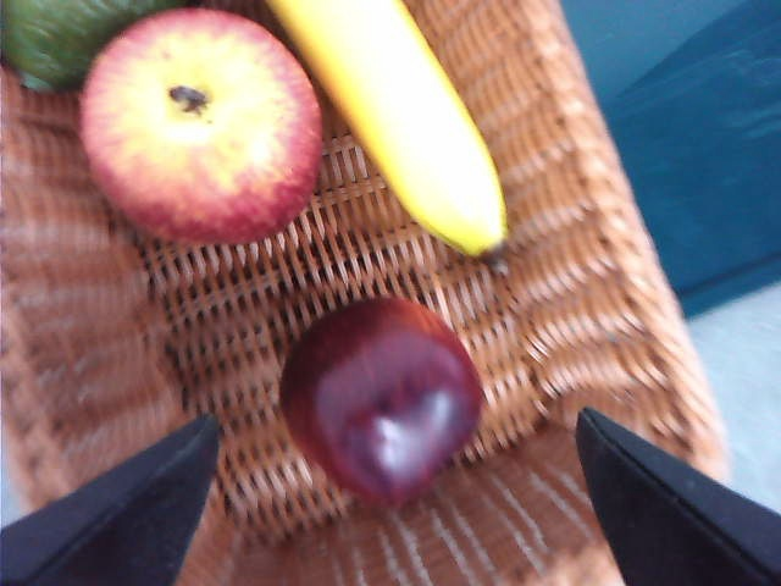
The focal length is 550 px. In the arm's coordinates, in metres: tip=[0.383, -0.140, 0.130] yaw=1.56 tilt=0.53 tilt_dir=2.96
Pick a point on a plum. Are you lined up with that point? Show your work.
Plum: at (382, 397)
Spot straight below the gripper: (393, 418)
Gap right in the image ≈ -0.003 m
Gap up in the image ≈ 0.006 m
Image right, in the arm's axes = (cos(yaw), sin(yaw)) = (cos(1.56), sin(1.56)) = (0.011, 1.000)
Image up, in the arm's axes = (-sin(yaw), cos(yaw)) = (-1.000, 0.011)
Move = gap right * image right + gap up * image up = -0.003 * (0.011, 1.000) + 0.006 * (-1.000, 0.011) = (-0.006, -0.003) m
New position = tip + move = (0.383, -0.140) + (-0.006, -0.003) = (0.377, -0.143) m
Distance to move = sqrt((-0.006)^2 + (-0.003)^2) = 0.007 m
Lined up (within 0.02 m)? 0.007 < 0.02, so yes
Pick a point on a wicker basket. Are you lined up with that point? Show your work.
Wicker basket: at (585, 305)
Spot straight below the gripper: (393, 418)
Gap right in the image ≈ 0.070 m
Gap up in the image ≈ 0.036 m
Image right, in the arm's axes = (cos(yaw), sin(yaw)) = (cos(1.56), sin(1.56)) = (0.011, 1.000)
Image up, in the arm's axes = (-sin(yaw), cos(yaw)) = (-1.000, 0.011)
Move = gap right * image right + gap up * image up = 0.070 * (0.011, 1.000) + 0.036 * (-1.000, 0.011) = (-0.035, 0.070) m
New position = tip + move = (0.383, -0.140) + (-0.035, 0.070) = (0.348, -0.070) m
Distance to move = sqrt((-0.035)^2 + 0.070^2) = 0.078 m
Lined up (within 0.02 m)? 0.078 >= 0.02, so no
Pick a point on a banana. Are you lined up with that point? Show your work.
Banana: at (403, 121)
Spot straight below the gripper: (393, 418)
Gap right in the image ≈ 0.005 m
Gap up in the image ≈ 0.096 m
Image right, in the arm's axes = (cos(yaw), sin(yaw)) = (cos(1.56), sin(1.56)) = (0.011, 1.000)
Image up, in the arm's axes = (-sin(yaw), cos(yaw)) = (-1.000, 0.011)
Move = gap right * image right + gap up * image up = 0.005 * (0.011, 1.000) + 0.096 * (-1.000, 0.011) = (-0.096, 0.006) m
New position = tip + move = (0.383, -0.140) + (-0.096, 0.006) = (0.287, -0.134) m
Distance to move = sqrt((-0.096)^2 + 0.006^2) = 0.096 m
Lined up (within 0.02 m)? 0.096 >= 0.02, so no
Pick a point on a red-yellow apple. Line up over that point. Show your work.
Red-yellow apple: at (200, 121)
Spot straight below the gripper: (393, 418)
Gap right in the image ≈ -0.052 m
Gap up in the image ≈ 0.079 m
Image right, in the arm's axes = (cos(yaw), sin(yaw)) = (cos(1.56), sin(1.56)) = (0.011, 1.000)
Image up, in the arm's axes = (-sin(yaw), cos(yaw)) = (-1.000, 0.011)
Move = gap right * image right + gap up * image up = -0.052 * (0.011, 1.000) + 0.079 * (-1.000, 0.011) = (-0.080, -0.051) m
New position = tip + move = (0.383, -0.140) + (-0.080, -0.051) = (0.303, -0.191) m
Distance to move = sqrt((-0.080)^2 + (-0.051)^2) = 0.095 m
Lined up before the move (within 0.02 m)? 0.095 >= 0.02, so no
